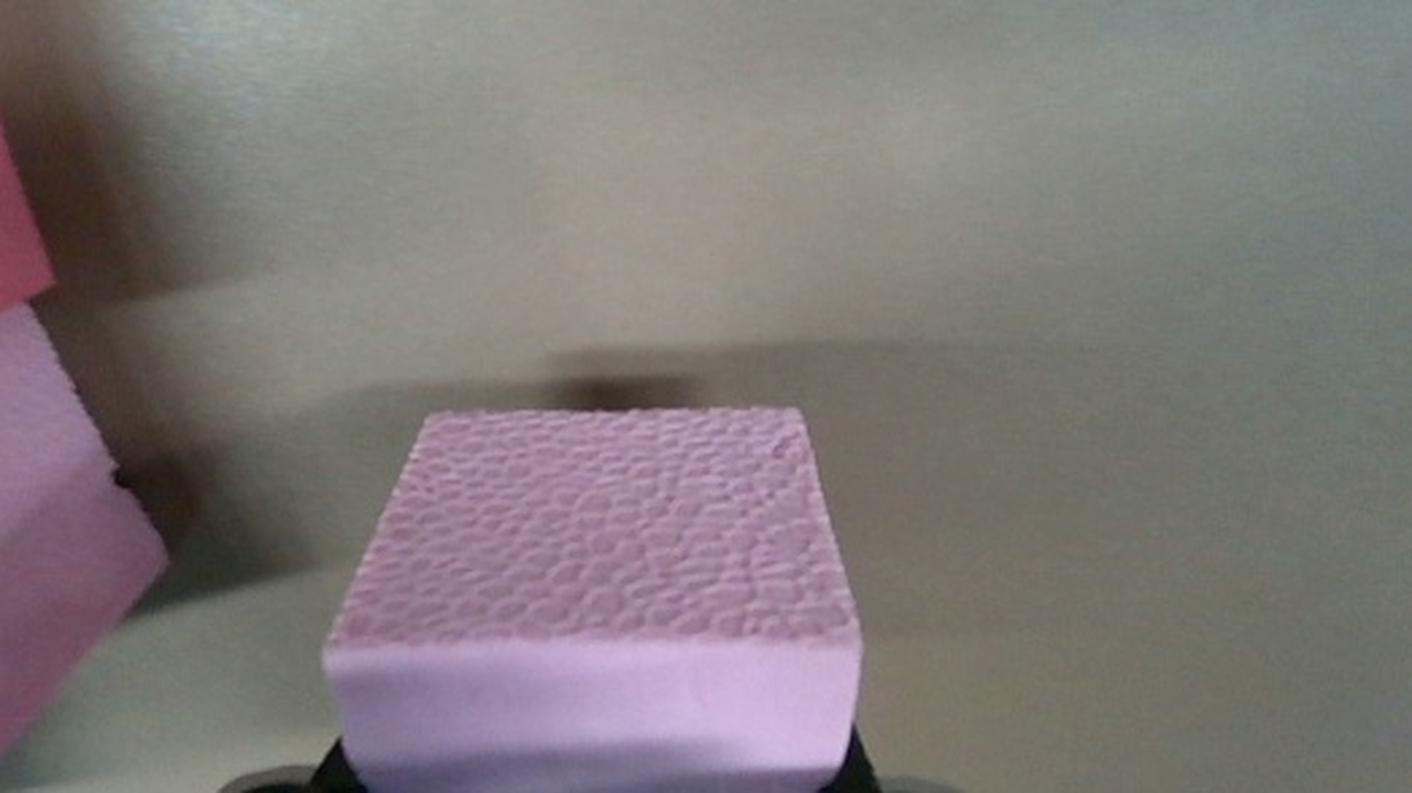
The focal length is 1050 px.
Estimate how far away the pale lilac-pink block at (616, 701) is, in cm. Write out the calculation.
True span ≈ 5.9 cm
Endpoints: (338, 701), (854, 701)
Span in pixels = 854 - 338 = 516 px
Distance from the camera = focal length · true span / span in pixels = 1050 · 5.9 / 516 = 12.0 cm
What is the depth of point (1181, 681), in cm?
22.4
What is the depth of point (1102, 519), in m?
0.21
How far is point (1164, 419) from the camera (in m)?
0.20
